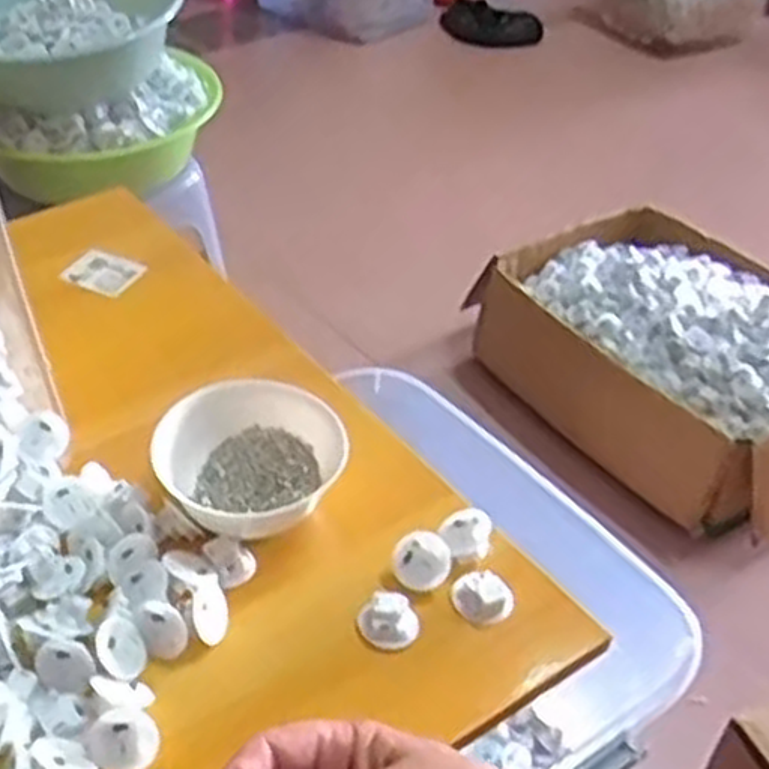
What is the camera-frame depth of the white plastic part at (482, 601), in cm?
59.3
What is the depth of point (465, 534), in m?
0.609
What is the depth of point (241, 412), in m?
0.626
